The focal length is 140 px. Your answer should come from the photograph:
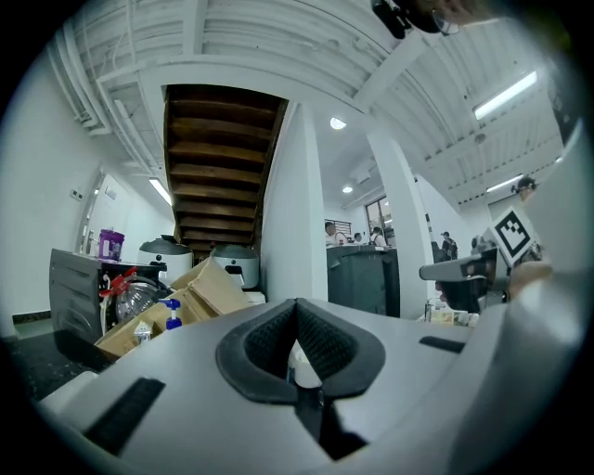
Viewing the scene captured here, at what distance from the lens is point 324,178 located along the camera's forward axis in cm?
572.0

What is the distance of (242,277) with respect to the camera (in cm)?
124.0

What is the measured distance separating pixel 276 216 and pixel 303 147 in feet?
2.702

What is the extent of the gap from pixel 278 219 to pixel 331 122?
12.942 feet

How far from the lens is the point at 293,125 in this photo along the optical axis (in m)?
1.234

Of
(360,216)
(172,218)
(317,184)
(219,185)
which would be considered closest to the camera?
(317,184)

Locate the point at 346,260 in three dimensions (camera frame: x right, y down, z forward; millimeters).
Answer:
(333, 175, 876)

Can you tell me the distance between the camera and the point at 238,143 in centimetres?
137.4

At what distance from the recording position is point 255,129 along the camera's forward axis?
1.306m

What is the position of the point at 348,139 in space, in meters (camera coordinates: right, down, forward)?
(1.778, -3.177, 4.035)

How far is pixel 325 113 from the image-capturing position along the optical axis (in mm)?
1151

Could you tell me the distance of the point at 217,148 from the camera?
1322 millimetres

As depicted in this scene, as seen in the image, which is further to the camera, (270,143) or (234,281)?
(270,143)

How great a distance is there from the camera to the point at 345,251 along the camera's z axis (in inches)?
34.50

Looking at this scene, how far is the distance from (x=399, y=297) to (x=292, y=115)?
7.191 feet

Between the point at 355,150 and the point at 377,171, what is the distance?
1523 millimetres

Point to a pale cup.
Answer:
[299, 362]

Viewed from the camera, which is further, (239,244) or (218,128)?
(239,244)
